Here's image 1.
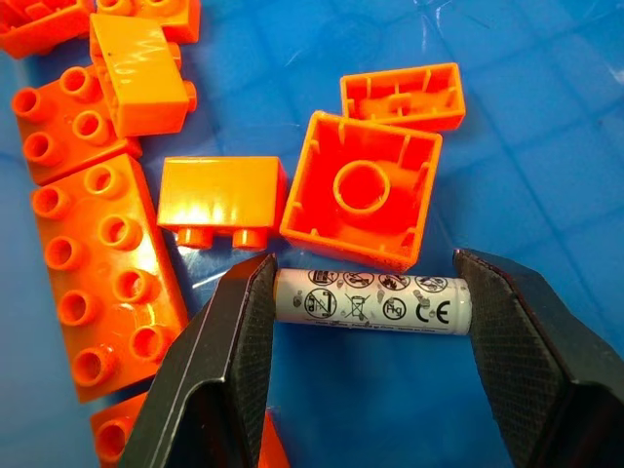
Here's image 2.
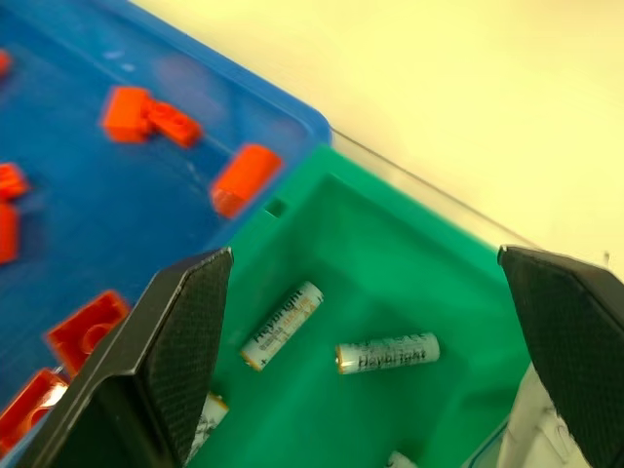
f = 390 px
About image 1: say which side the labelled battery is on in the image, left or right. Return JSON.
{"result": "right"}
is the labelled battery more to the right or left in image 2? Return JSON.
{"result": "left"}
